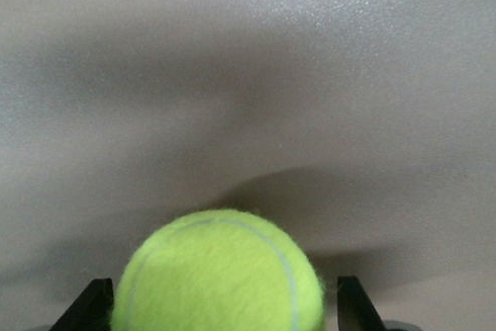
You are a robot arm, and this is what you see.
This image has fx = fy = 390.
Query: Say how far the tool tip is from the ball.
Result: That's about 5.2 cm.
